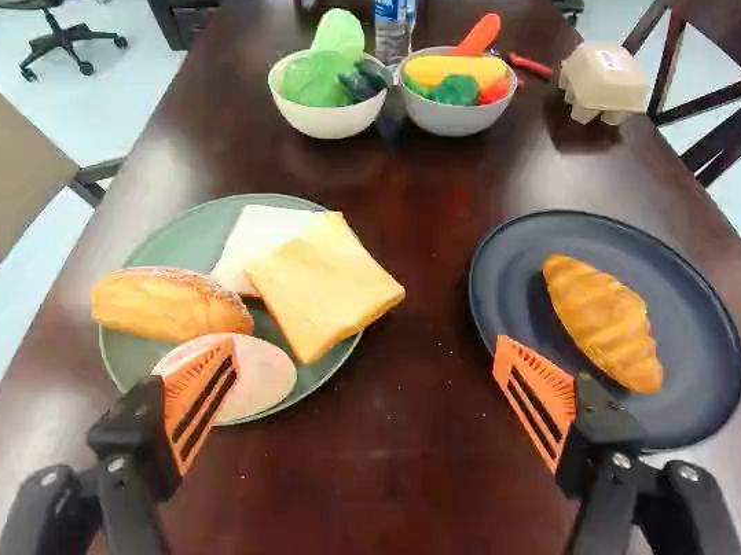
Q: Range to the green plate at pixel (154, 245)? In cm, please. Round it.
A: Approx. 35 cm.
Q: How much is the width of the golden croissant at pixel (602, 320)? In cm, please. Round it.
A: Approx. 7 cm.
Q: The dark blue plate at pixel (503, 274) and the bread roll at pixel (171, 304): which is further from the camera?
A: The dark blue plate.
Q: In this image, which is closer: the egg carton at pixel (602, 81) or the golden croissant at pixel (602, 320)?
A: The golden croissant.
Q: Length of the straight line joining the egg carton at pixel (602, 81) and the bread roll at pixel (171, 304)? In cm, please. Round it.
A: Approx. 62 cm.
